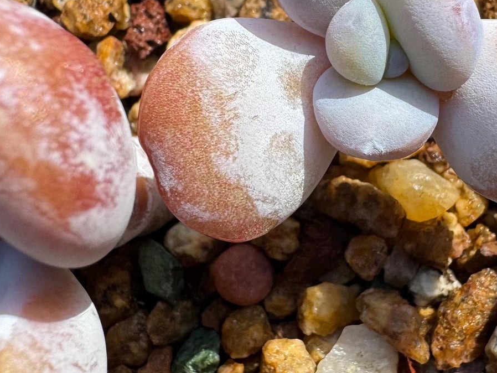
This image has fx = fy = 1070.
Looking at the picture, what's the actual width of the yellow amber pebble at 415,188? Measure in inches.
Probably around 0.3 inches.

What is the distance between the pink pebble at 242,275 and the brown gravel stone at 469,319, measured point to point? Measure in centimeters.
It comes to 2.8 centimeters.

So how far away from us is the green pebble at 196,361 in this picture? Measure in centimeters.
It's roughly 13.4 centimeters from the lens.

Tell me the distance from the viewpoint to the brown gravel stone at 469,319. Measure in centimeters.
I'd estimate 12.7 centimeters.

